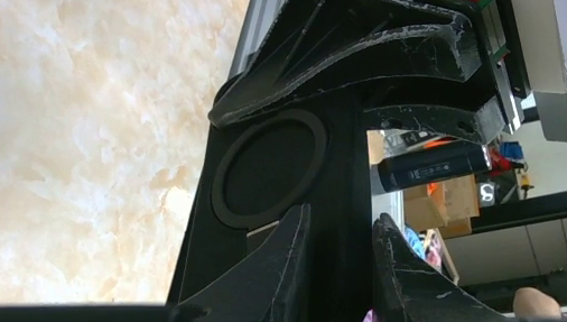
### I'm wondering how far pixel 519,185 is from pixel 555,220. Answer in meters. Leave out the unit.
0.51

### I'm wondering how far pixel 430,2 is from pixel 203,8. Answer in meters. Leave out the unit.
0.42

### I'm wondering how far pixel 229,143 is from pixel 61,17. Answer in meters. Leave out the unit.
0.23

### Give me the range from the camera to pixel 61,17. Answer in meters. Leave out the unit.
0.37

